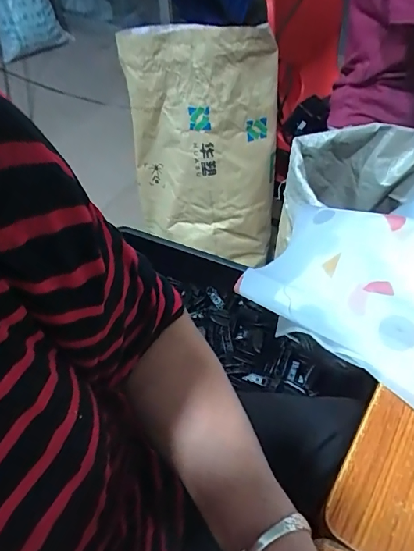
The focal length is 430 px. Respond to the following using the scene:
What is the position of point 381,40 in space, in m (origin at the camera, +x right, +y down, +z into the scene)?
(0.301, -0.406, 0.750)

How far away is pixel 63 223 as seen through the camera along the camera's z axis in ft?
0.78

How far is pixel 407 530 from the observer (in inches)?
12.05

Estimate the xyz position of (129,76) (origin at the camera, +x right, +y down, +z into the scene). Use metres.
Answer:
(-0.145, -0.372, 0.813)

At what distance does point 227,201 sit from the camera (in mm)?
882

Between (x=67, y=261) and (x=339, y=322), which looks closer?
(x=67, y=261)

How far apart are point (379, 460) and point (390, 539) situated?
54mm

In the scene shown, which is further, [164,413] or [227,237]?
[227,237]

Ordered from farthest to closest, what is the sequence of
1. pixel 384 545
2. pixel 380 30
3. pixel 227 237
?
1. pixel 227 237
2. pixel 380 30
3. pixel 384 545

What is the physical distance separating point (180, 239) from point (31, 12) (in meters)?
1.80

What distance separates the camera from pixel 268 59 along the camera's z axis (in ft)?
2.46

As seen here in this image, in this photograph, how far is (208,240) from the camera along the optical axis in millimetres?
938

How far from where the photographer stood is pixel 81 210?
0.818 feet

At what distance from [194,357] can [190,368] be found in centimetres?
1.1

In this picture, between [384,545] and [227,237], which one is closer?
[384,545]

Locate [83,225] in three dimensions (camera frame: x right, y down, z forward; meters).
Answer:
(-0.071, -0.029, 0.250)

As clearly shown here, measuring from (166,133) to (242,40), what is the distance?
21.9 centimetres

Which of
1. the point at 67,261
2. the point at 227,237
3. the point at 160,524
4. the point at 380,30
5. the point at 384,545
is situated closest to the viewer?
the point at 67,261

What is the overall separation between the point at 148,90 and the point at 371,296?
0.59 metres

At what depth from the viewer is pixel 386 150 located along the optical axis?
30.20 inches

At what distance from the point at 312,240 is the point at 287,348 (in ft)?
1.00

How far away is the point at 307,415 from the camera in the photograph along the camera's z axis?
1.672ft

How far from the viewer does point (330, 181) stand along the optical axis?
32.38 inches
